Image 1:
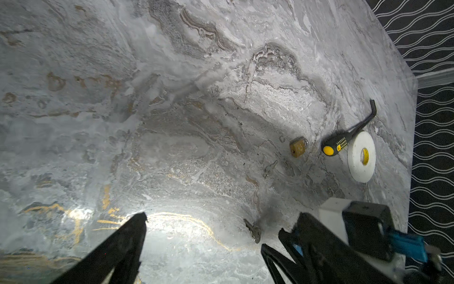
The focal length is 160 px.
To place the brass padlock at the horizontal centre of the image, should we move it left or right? left
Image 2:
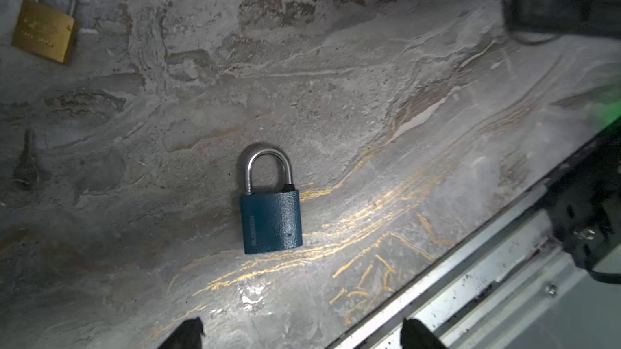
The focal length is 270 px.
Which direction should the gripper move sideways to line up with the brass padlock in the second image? left
